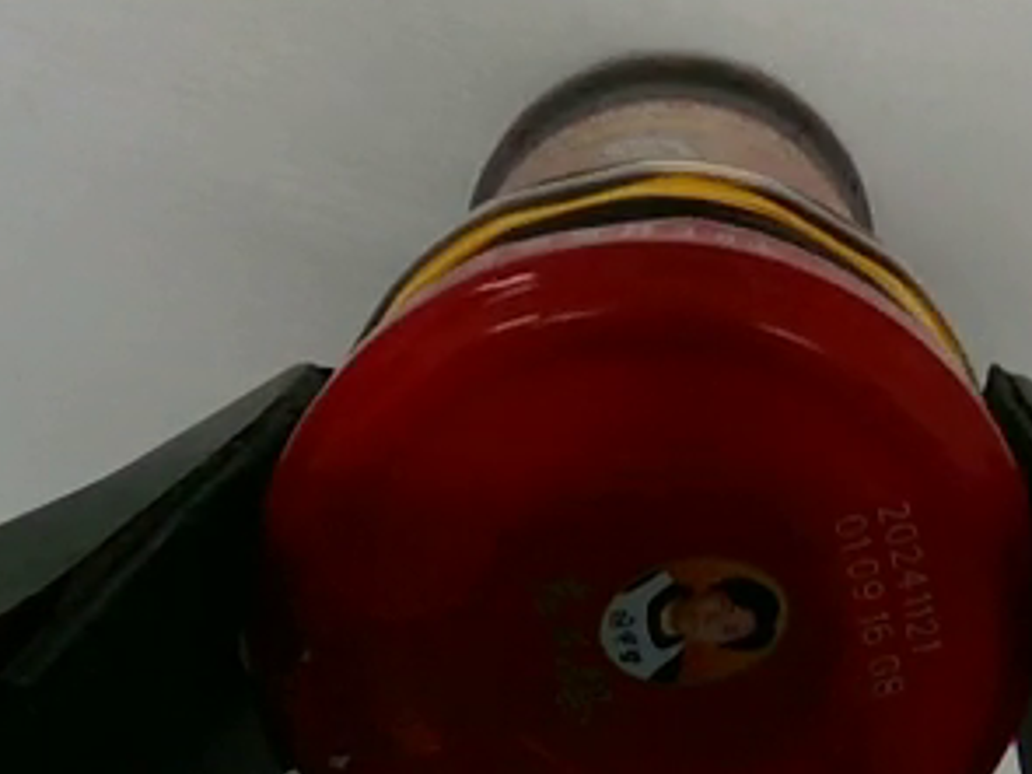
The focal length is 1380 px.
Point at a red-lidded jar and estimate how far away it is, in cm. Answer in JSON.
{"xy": [645, 632], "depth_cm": 10.8}
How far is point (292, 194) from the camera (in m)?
0.273
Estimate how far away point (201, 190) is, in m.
0.272
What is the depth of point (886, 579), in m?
0.109
